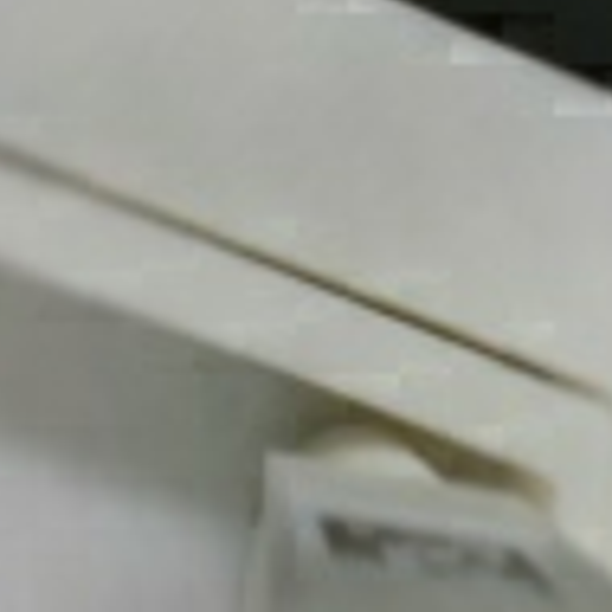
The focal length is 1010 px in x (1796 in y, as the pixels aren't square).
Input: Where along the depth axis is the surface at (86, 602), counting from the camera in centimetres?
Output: approximately 14.3 cm
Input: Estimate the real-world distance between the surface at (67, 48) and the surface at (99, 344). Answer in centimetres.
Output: approximately 3.2 cm
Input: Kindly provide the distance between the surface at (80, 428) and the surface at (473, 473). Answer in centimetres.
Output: approximately 5.5 cm
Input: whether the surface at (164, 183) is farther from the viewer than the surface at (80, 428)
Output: no
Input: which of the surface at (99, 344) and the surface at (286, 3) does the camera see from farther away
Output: the surface at (99, 344)
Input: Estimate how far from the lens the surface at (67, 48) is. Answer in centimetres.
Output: approximately 11.7 cm
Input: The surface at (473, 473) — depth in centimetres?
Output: approximately 12.3 cm
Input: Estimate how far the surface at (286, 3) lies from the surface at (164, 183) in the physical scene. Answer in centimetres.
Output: approximately 1.8 cm
